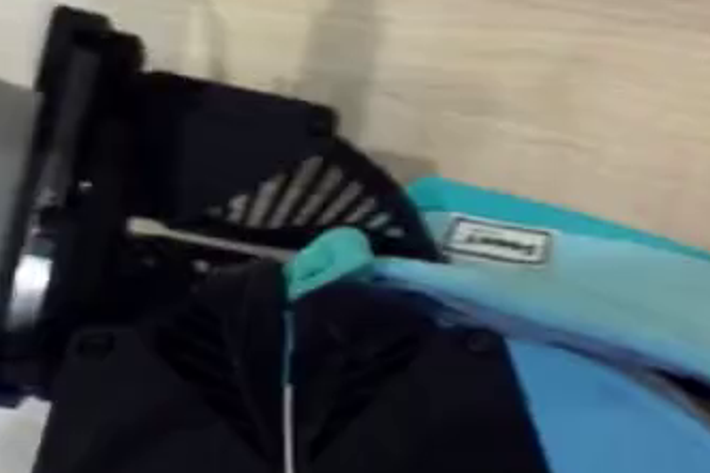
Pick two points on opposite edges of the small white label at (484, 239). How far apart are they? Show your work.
Actual size ≈ 3.3 cm
Edges: (448, 234), (551, 249)
Size in the image = sqrt((551 - 448)^2 + (249 - 234)^2) = 104 px
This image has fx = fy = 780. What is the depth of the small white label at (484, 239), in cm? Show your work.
Depth = focal length * actual size / size in the image = 780 * 3.3 / 104 = 24.8 cm
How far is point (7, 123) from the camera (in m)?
0.178
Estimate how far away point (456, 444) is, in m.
0.122
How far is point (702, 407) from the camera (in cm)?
21.8
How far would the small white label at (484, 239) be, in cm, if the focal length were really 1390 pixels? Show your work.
Depth = focal length * actual size / size in the image = 1390 * 3.3 / 104 = 44.1 cm
